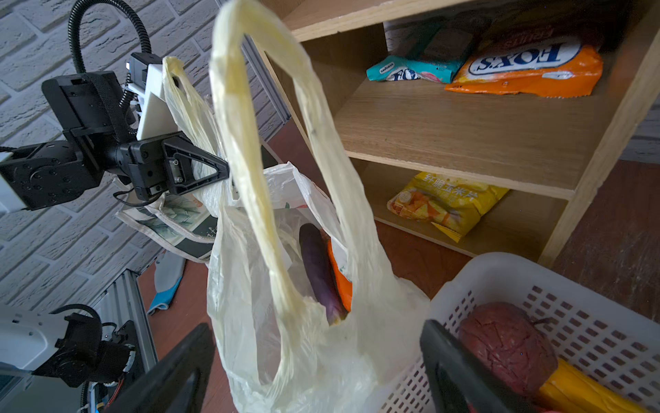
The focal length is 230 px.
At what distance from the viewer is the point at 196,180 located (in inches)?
11.25

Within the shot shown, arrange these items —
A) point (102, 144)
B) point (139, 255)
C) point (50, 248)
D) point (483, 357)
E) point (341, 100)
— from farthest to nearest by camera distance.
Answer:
point (139, 255) → point (50, 248) → point (341, 100) → point (102, 144) → point (483, 357)

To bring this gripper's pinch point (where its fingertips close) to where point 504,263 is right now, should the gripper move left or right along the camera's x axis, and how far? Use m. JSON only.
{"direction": "right", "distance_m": 0.190}

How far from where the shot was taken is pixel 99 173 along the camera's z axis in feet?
1.03

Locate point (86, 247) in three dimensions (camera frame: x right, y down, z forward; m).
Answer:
(-0.629, 0.119, 0.637)

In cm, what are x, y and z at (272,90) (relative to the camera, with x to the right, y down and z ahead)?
(-16.2, -37.9, 85.2)

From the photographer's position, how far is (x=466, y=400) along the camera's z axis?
76mm

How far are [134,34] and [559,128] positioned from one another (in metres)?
0.84

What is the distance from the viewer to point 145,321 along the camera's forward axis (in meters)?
0.55

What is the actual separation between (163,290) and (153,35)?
61.4cm

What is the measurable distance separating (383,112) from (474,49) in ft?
0.47

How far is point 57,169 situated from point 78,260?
0.53 meters

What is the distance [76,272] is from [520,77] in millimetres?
1015

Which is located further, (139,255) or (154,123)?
(139,255)

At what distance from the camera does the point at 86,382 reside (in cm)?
49.7

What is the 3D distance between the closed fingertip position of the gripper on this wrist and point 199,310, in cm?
50.7

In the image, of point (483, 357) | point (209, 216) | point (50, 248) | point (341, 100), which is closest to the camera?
point (483, 357)

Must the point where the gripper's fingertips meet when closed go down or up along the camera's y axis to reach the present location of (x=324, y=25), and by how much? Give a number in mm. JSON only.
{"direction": "up", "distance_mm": 199}

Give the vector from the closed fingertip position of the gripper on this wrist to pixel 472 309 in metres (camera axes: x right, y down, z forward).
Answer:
(0.165, 0.056, 0.148)

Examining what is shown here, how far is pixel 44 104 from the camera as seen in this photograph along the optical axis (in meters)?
0.51

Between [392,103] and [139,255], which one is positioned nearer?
[392,103]

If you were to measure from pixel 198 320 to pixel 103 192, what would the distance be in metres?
0.44

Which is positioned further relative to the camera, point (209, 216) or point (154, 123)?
point (209, 216)

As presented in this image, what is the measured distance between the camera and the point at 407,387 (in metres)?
0.23

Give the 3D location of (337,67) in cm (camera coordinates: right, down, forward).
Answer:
(3.4, -20.4, 37.8)

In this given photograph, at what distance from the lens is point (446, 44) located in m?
0.34

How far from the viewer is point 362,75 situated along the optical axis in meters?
0.43
